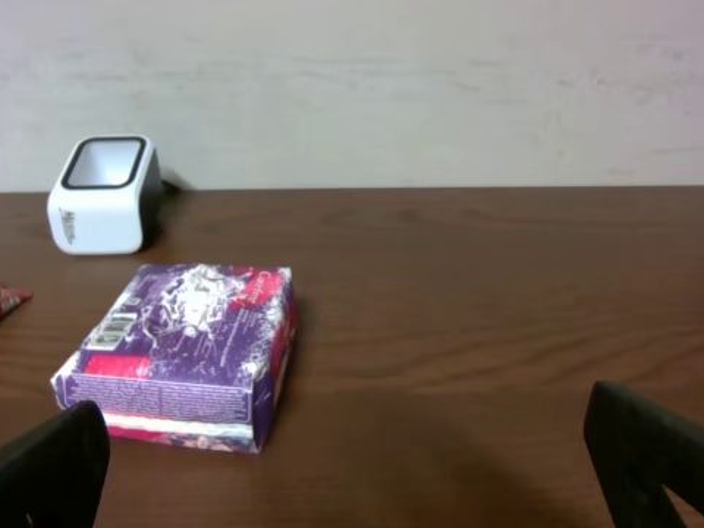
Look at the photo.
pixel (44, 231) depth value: 50 cm
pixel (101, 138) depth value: 49 cm
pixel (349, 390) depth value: 32 cm
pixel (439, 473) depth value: 27 cm
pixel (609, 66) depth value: 54 cm
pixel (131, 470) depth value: 26 cm
